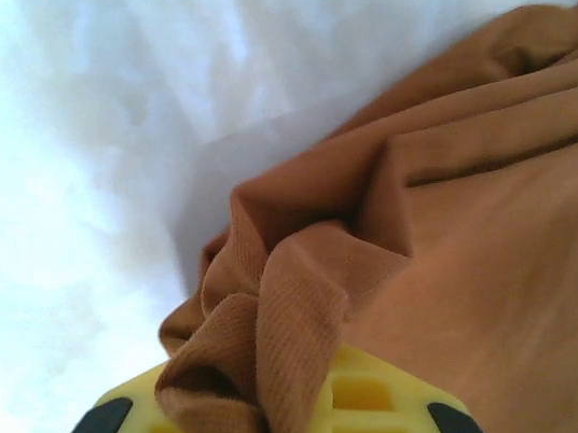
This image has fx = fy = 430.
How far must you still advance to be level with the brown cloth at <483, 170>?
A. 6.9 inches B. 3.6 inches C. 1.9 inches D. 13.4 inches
B.
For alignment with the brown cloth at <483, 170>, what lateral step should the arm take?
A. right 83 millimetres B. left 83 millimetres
A.
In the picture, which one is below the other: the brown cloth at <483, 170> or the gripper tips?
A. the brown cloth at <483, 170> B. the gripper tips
B.
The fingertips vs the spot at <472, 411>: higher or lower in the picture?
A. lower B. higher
B.
